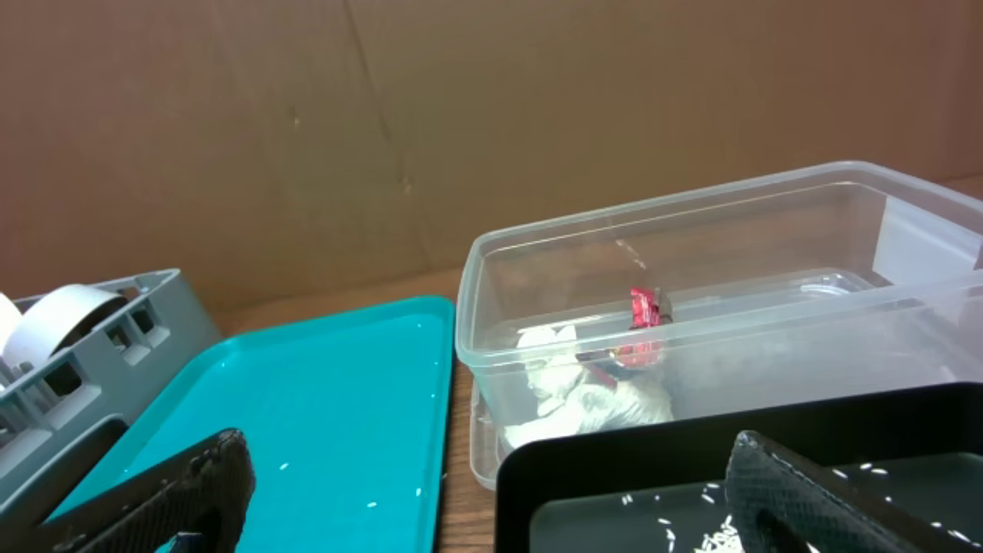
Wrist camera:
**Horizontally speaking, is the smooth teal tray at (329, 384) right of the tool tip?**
no

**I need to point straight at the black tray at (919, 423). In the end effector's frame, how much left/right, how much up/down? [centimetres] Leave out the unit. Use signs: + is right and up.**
(22.8, -10.9)

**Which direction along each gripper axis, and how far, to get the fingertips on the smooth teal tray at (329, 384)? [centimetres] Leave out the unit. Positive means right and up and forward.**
(-15.1, -21.8, 31.0)

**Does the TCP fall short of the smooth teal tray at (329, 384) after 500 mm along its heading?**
no

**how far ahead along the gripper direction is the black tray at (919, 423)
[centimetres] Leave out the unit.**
13.5

